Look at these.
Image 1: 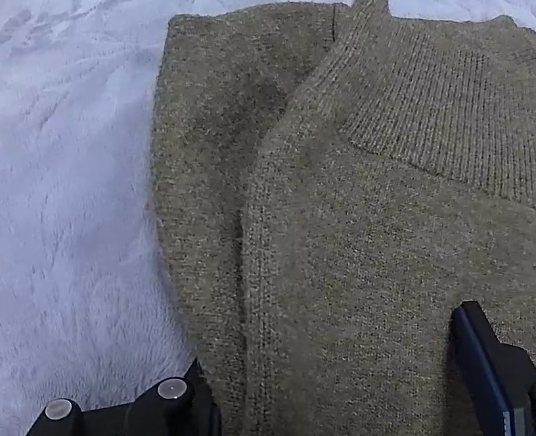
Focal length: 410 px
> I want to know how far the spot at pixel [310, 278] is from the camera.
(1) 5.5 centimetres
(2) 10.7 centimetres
2
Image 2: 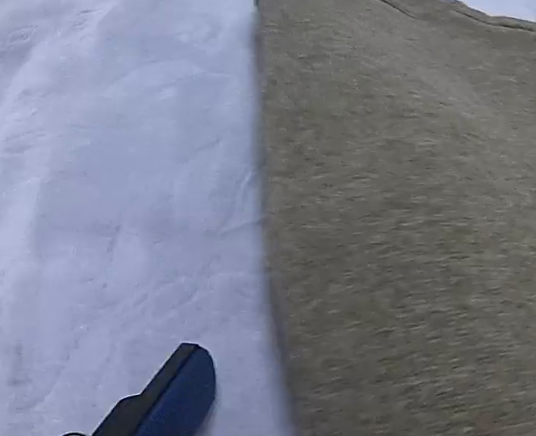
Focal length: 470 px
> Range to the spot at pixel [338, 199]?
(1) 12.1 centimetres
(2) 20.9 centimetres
1
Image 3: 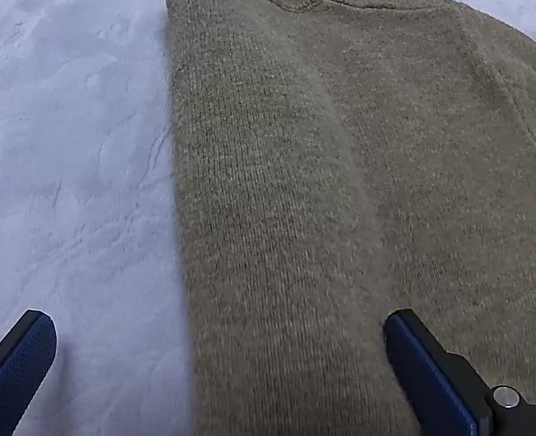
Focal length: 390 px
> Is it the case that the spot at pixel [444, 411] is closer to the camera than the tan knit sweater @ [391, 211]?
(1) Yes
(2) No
1
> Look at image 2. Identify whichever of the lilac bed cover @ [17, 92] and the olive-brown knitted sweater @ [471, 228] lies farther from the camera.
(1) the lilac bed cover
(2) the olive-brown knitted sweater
1
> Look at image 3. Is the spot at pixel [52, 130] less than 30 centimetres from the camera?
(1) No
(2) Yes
2
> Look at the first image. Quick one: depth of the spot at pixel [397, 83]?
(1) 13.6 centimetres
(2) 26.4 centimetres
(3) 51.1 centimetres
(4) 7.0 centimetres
1
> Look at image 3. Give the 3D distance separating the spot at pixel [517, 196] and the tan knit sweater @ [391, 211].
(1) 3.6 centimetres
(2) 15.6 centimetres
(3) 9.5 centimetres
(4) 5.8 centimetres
4
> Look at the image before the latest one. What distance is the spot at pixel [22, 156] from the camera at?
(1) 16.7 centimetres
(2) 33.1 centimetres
1
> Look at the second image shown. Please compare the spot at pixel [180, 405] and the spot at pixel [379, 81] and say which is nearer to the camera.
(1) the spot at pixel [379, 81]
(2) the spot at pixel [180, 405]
2
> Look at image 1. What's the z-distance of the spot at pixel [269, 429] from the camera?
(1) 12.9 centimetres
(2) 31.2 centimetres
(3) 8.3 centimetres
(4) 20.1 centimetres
3
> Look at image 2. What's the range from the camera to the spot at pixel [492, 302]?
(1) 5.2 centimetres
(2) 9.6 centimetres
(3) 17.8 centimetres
2
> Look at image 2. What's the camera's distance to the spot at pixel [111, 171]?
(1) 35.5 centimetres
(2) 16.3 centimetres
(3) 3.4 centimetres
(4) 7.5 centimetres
2
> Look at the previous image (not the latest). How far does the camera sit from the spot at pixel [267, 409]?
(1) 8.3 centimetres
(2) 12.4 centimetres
2
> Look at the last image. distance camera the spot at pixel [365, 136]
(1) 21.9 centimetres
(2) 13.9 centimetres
2
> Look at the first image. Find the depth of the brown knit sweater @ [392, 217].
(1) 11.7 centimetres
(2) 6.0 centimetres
1
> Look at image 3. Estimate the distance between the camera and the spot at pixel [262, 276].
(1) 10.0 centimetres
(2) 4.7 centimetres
1
